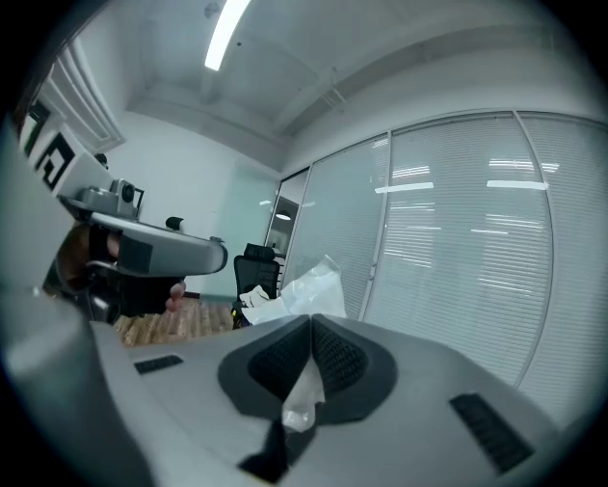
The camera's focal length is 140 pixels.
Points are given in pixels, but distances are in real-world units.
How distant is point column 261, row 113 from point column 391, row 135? 252cm.
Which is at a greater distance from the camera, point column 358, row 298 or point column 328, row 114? Point column 328, row 114.
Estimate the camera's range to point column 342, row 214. 126cm.
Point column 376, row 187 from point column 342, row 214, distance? 37cm.
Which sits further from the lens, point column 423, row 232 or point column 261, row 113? Point column 261, row 113.
